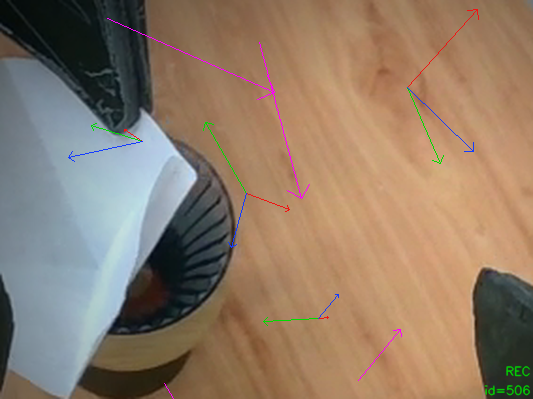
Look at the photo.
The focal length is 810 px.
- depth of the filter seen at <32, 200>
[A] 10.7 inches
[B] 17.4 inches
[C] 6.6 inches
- [A] 10.7 inches
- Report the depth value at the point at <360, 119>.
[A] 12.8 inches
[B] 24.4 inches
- [B] 24.4 inches
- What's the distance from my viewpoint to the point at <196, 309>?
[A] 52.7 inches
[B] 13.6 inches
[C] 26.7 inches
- [B] 13.6 inches
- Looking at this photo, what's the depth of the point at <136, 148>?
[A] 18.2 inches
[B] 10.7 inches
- [B] 10.7 inches
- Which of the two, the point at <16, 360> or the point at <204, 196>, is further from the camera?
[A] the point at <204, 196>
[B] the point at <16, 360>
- [A] the point at <204, 196>
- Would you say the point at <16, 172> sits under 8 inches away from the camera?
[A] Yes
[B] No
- [B] No
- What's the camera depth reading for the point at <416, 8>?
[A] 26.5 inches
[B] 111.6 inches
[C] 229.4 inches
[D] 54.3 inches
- [A] 26.5 inches
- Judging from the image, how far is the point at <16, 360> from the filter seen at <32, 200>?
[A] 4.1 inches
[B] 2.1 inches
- [B] 2.1 inches
